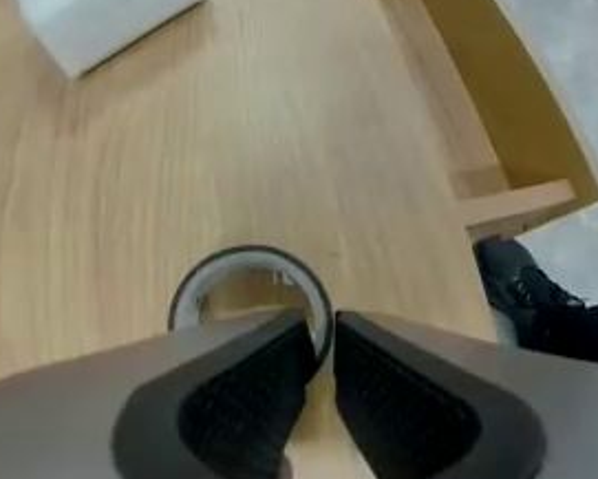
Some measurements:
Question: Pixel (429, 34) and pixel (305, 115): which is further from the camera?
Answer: pixel (429, 34)

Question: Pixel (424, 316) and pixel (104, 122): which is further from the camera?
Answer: pixel (104, 122)

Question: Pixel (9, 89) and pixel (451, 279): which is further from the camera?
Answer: pixel (9, 89)

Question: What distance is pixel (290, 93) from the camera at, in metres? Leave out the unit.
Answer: 0.152

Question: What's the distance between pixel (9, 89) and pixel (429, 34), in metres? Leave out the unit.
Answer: 0.375

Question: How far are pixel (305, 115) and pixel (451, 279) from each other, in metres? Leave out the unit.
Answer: 0.098

